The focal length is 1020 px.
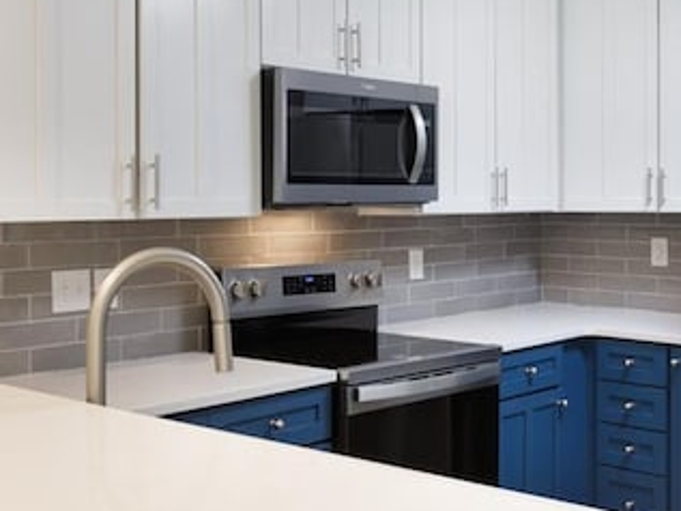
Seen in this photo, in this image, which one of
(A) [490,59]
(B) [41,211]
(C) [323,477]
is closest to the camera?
(C) [323,477]

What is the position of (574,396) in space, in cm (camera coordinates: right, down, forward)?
(87, 52, 374)

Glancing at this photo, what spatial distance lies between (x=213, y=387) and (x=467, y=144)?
1.60 meters

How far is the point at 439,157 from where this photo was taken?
3.70 m

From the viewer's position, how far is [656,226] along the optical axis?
429 cm

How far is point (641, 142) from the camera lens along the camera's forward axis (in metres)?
3.96

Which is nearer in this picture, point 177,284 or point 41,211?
point 41,211

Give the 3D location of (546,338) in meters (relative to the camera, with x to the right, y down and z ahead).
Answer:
(0.73, 0.29, 3.60)

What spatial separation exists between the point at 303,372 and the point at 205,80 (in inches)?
34.1

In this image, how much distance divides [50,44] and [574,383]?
7.19 ft

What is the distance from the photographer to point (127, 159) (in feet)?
9.05

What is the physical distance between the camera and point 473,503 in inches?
40.0

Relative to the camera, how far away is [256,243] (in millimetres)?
3470

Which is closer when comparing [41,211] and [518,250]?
[41,211]

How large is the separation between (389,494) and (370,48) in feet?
8.31

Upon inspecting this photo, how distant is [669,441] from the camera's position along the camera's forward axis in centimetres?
357

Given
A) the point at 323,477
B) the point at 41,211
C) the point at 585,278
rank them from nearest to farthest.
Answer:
the point at 323,477
the point at 41,211
the point at 585,278

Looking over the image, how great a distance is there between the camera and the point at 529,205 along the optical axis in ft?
13.3

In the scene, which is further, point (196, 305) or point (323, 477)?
point (196, 305)

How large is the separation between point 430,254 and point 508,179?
0.46 metres

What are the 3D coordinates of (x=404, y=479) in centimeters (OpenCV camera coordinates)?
(7, 24, 111)

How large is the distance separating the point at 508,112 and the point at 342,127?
0.99 meters

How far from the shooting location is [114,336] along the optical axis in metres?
3.11
